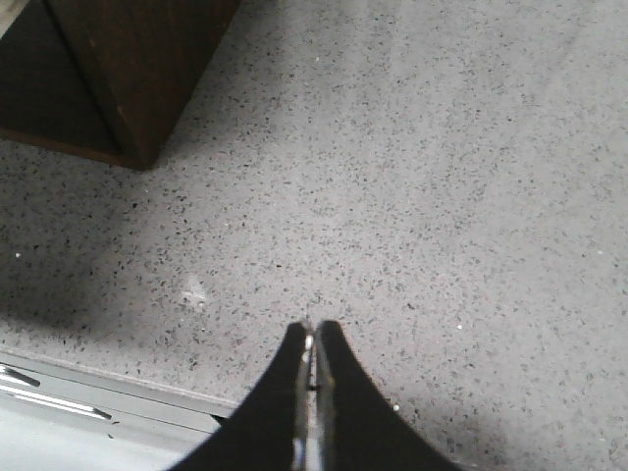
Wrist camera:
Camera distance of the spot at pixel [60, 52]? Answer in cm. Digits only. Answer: 21.1
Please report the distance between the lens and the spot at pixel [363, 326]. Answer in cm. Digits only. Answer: 24.5
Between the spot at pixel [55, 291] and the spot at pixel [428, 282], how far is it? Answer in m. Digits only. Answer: 0.195
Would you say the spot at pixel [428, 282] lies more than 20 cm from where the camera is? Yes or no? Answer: Yes
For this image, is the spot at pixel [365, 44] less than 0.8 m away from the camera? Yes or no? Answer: Yes
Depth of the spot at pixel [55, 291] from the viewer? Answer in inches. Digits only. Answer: 9.8
